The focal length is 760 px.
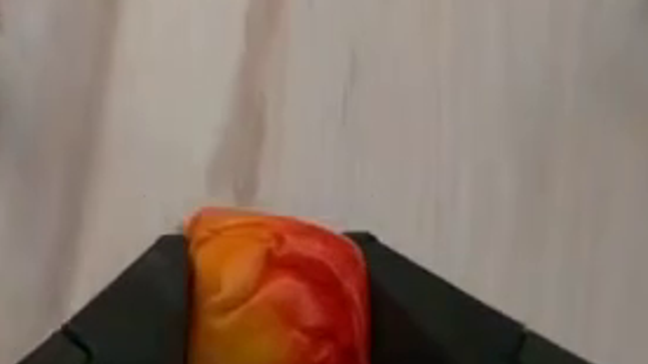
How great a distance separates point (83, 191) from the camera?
217 mm

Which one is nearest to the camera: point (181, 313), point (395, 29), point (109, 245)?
point (181, 313)

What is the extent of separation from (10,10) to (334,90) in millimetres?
105

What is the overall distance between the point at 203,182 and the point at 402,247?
60 millimetres

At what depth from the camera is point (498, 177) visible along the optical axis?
229mm

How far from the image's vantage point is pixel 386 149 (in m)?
0.228

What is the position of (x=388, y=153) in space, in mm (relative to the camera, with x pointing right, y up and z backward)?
(18, 9, -228)

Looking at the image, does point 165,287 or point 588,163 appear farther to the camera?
point 588,163

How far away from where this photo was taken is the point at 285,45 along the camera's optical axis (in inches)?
9.12

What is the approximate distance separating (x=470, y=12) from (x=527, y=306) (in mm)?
87

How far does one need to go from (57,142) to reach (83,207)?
22mm

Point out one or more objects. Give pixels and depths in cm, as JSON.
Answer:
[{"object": "small orange-red toy fruit", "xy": [280, 325], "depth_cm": 9.0}]

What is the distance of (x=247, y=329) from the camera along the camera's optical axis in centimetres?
8.9

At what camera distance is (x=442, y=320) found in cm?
8.0

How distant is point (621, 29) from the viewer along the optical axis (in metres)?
0.242

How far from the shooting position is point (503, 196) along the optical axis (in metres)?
0.229

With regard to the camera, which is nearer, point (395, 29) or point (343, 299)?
point (343, 299)

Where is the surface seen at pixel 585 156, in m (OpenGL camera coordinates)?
(0.073, 0.008, -0.233)
